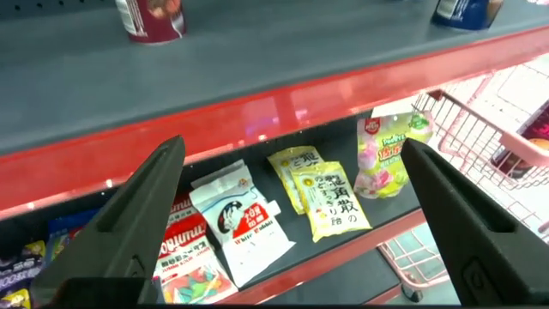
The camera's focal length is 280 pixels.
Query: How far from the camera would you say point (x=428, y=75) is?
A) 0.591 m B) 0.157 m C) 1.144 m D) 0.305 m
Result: D
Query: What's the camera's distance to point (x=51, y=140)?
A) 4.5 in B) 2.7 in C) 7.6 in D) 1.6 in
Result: C
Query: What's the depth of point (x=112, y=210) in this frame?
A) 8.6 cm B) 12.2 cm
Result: A
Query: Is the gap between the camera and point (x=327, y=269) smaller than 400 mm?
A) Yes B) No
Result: B
